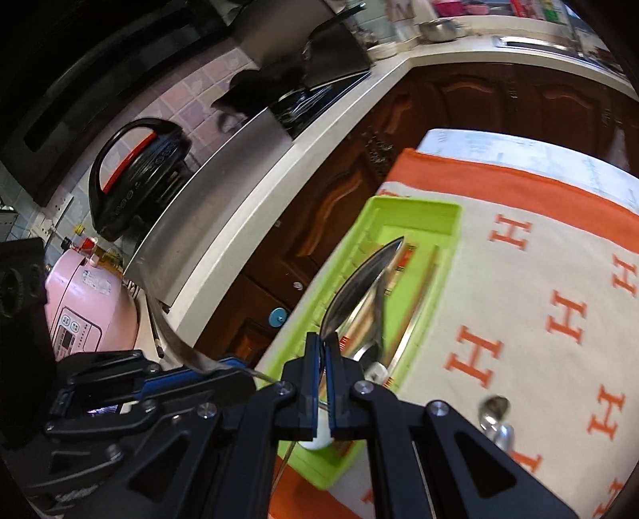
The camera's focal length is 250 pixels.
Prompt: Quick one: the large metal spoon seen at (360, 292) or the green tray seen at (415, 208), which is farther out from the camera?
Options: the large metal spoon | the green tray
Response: the green tray

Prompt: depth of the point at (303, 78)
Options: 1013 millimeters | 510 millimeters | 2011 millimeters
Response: 510 millimeters

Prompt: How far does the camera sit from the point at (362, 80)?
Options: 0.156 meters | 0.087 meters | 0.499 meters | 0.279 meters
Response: 0.499 meters

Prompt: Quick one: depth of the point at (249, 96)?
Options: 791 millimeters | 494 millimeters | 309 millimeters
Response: 494 millimeters

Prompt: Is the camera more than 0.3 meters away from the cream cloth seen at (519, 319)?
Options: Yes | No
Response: No

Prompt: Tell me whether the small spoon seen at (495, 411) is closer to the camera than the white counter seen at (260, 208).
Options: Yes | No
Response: Yes

